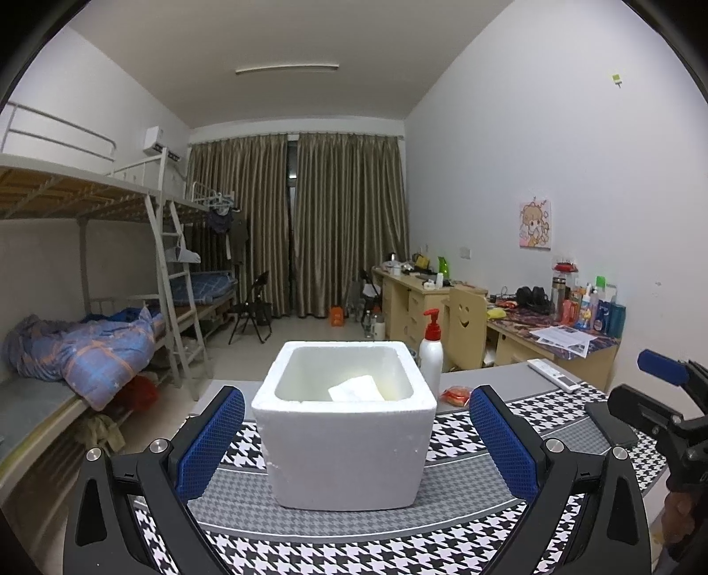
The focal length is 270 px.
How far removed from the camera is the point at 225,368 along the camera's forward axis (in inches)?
86.02

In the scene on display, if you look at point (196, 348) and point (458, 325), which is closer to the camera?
point (458, 325)

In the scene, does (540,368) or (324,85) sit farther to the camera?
(324,85)

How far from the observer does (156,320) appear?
1475 millimetres

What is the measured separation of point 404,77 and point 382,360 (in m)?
3.444

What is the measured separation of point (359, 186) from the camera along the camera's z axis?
11.967 feet

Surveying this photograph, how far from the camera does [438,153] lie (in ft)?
8.551

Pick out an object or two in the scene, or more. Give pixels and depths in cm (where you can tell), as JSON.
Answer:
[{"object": "houndstooth tablecloth", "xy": [398, 553]}, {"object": "bunk bed", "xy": [89, 309]}, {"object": "white foam box", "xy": [345, 438], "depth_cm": 23.2}, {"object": "white soft pack", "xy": [355, 388], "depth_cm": 35.7}]

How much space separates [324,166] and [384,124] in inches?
47.53

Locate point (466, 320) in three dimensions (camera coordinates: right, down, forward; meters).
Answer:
(0.546, 0.065, 1.283)

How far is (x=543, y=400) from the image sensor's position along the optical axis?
47.0 centimetres

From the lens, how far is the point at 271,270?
372.0cm

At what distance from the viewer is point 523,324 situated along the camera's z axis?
3.411 feet

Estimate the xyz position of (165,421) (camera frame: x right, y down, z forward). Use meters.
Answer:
(-1.239, 0.740, 1.338)

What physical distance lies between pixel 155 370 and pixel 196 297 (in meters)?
1.099

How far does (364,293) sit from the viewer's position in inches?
131.85

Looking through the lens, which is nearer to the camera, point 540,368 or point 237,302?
point 540,368

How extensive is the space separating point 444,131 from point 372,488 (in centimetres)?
314.6
